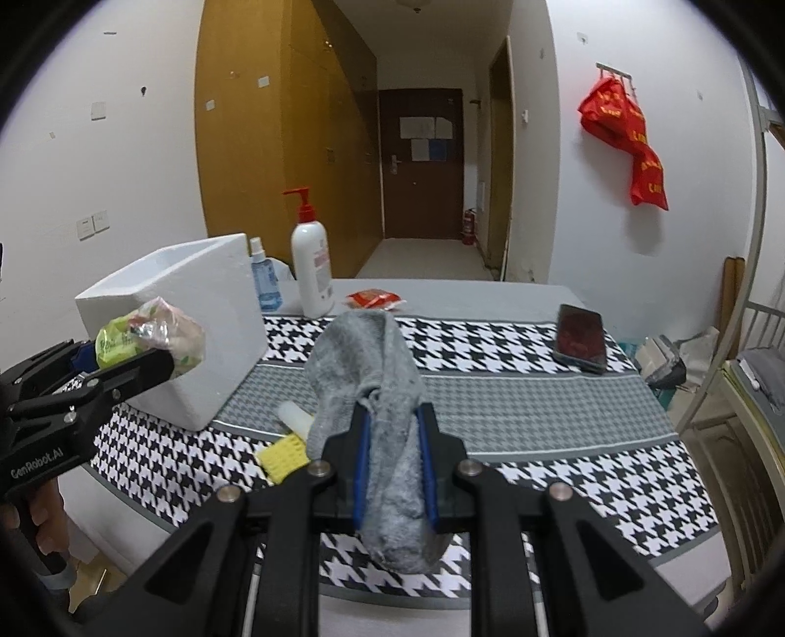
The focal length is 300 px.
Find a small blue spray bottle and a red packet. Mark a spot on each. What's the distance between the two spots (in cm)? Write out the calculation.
Small blue spray bottle: pixel (265, 279), depth ~ 46.9 cm
Red packet: pixel (375, 299), depth ~ 44.8 cm
Offset across the image ~ 19.3 cm
Depth offset = 46.9 - 44.8 = 2.1 cm
Straight-line distance = sqrt(offset across the image**2 + depth offset**2) = sqrt(19.3**2 + 2.1**2) = 19.4 cm
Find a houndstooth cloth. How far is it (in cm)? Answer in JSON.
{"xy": [490, 343], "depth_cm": 38.3}
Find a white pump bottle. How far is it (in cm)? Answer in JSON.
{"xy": [311, 264], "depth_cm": 41.4}
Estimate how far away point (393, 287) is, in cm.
54.6
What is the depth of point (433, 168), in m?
3.333
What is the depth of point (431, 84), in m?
2.723
